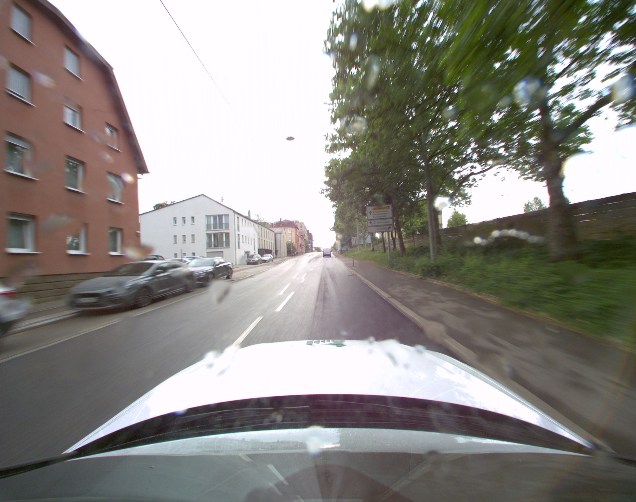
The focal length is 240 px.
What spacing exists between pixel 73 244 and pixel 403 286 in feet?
49.6

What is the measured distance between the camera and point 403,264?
14.0 metres

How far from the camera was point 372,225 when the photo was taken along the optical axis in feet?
62.4

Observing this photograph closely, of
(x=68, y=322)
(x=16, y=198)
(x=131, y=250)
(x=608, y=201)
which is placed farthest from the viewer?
(x=131, y=250)

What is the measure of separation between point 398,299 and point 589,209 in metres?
8.66

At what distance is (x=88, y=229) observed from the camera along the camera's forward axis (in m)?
11.7

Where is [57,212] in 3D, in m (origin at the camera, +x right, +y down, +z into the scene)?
(-11.53, -1.60, 10.36)

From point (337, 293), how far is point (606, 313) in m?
6.36

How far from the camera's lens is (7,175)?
28.7ft

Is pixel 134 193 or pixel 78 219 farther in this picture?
pixel 134 193

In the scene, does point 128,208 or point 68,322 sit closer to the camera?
point 68,322

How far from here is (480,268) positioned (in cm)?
834

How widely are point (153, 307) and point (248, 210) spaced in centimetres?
5254

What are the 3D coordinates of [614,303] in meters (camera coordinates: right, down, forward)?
(4.48, 0.81, 3.65)

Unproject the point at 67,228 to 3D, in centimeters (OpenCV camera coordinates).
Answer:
(-1149, -96, 1073)

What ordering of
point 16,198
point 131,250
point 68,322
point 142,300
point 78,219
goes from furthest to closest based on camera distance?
point 131,250, point 78,219, point 16,198, point 142,300, point 68,322

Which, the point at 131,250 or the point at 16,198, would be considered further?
the point at 131,250

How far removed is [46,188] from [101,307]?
25.2ft

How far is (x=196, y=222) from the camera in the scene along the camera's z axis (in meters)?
36.0

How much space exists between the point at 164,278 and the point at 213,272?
4032mm

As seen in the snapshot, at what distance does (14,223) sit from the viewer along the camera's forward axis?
30.4 feet

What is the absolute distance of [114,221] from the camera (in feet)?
43.3

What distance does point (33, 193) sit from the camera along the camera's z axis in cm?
952
